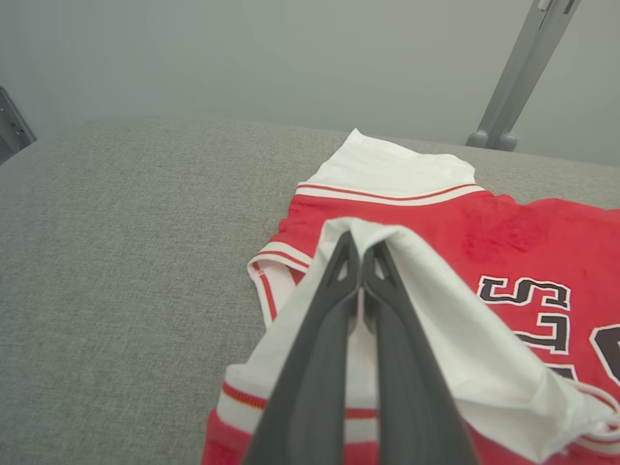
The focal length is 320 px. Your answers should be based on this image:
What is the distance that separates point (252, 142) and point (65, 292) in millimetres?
193

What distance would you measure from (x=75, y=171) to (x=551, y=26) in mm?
678

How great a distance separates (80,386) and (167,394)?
0.147 ft

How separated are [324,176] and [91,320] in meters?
0.187

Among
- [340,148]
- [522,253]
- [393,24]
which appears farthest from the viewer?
[393,24]

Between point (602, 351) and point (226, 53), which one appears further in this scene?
point (226, 53)

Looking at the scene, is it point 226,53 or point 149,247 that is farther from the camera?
point 226,53

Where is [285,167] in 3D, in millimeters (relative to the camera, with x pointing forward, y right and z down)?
(287, -22, -59)

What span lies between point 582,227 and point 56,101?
895 millimetres

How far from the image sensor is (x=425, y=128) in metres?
0.611

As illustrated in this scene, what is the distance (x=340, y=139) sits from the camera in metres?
0.334

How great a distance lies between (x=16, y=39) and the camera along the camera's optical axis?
579mm

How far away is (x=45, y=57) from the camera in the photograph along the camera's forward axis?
60.0 cm

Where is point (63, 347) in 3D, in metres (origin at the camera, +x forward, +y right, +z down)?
(0.183, -0.132, 0.062)

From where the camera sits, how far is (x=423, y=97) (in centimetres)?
56.4

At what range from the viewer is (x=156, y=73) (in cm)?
60.2

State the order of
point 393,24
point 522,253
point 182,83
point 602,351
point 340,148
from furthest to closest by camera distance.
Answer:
point 182,83, point 393,24, point 340,148, point 522,253, point 602,351

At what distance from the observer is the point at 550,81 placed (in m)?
0.507

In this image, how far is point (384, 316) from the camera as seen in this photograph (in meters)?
0.073

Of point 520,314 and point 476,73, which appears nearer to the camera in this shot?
point 520,314

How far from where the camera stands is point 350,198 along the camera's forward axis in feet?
0.814

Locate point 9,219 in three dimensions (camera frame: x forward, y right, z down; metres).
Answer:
(0.250, -0.222, -0.009)

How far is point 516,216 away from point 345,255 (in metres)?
0.208
